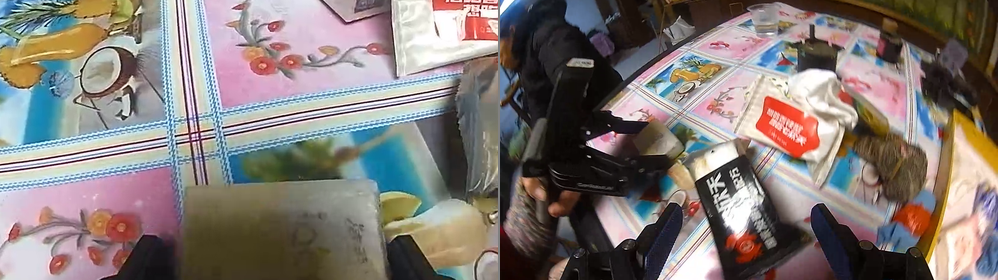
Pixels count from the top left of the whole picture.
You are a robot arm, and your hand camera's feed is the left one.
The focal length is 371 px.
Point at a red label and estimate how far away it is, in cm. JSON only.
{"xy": [474, 11], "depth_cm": 16.3}
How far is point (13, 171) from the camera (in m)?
0.135
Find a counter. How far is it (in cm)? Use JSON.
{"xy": [85, 267], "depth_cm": 11.9}
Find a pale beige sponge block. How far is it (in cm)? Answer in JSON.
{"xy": [284, 256], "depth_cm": 10.6}
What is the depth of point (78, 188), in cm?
13.6
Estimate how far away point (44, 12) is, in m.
0.192
